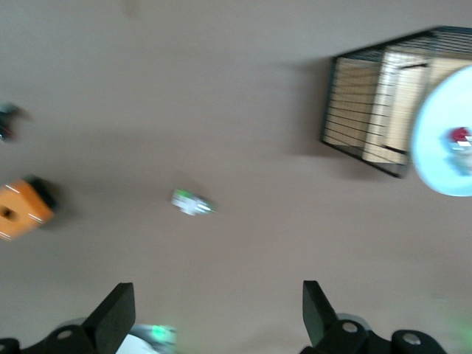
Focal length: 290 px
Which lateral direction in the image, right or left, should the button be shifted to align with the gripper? Left.
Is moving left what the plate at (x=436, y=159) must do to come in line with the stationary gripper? Yep.
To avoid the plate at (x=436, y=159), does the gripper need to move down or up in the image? Down.
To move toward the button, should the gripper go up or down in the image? Up.
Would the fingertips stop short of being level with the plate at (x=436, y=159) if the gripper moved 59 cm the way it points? Nope.
